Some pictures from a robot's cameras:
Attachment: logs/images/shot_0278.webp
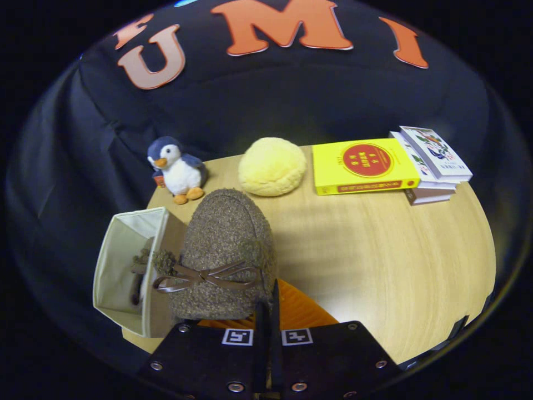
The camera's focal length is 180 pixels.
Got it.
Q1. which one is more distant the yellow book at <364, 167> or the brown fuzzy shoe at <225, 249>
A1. The more distant is the yellow book.

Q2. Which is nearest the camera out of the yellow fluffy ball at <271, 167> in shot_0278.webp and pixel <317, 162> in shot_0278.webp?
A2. Pretty sure it's the yellow fluffy ball at <271, 167> in shot_0278.webp.

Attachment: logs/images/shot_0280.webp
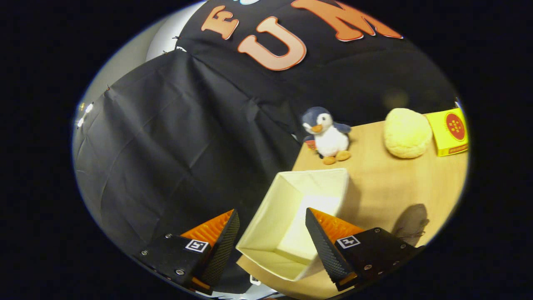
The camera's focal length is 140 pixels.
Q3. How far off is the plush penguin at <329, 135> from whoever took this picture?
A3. That's 41.2 cm.

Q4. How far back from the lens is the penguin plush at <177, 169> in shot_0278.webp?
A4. Around 45.6 cm.

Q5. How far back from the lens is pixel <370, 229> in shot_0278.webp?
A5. I'd estimate 32.9 cm.

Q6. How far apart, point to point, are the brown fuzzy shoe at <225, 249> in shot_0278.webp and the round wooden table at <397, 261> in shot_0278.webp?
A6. Estimated: 33.7 cm.

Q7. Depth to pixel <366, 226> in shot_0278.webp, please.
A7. It's 33.6 cm away.

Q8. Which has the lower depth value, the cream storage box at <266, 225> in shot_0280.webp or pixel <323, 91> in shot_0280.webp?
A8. The cream storage box at <266, 225> in shot_0280.webp is closer.

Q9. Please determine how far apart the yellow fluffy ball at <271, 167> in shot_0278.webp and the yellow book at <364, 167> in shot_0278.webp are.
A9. Just about 21.6 cm.

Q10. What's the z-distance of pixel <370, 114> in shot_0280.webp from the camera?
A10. That's 48.5 cm.

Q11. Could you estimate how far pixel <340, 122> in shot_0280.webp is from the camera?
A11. I'd estimate 66.1 cm.

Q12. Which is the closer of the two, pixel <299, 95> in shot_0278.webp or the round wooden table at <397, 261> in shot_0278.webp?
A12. The round wooden table at <397, 261> in shot_0278.webp is closest.

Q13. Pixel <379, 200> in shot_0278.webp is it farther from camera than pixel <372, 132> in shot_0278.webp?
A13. No

